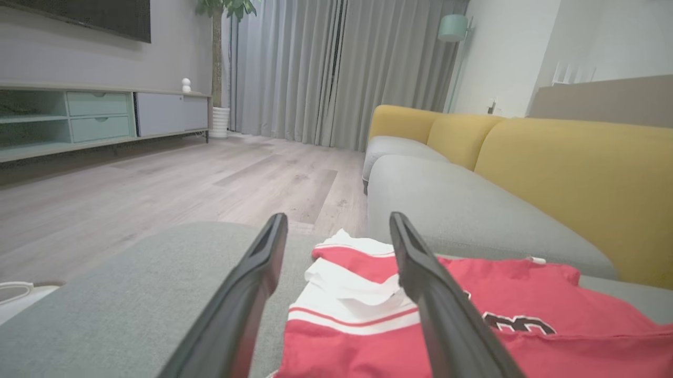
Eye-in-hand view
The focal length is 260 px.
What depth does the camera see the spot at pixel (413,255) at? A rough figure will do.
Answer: 3 in
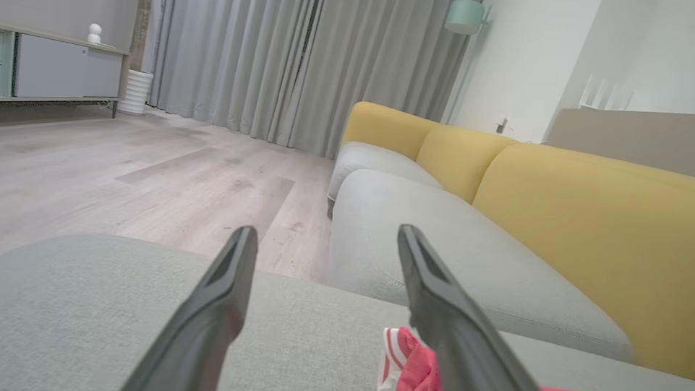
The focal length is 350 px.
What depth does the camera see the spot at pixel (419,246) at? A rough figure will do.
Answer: 4 in
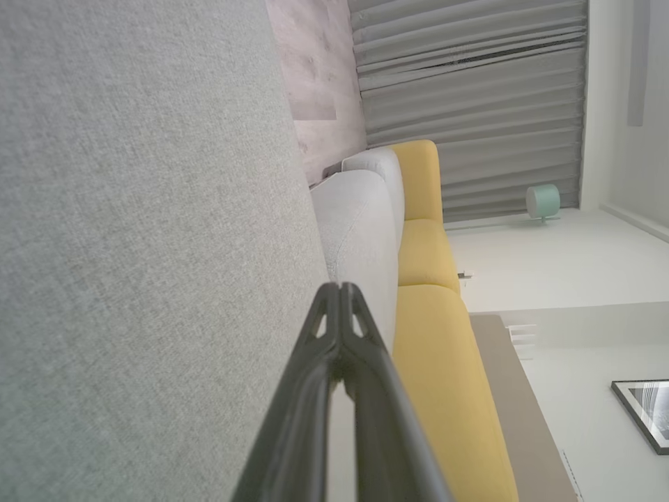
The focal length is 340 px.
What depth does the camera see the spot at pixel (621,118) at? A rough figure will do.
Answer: 119 in
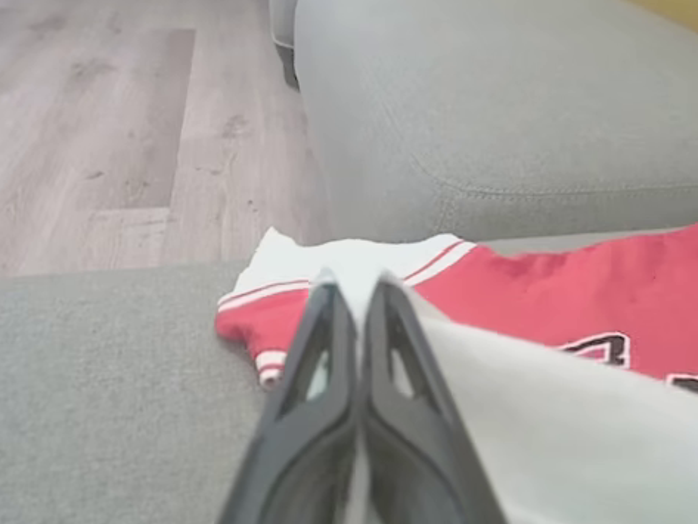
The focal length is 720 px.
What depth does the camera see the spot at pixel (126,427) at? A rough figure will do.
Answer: 13 in
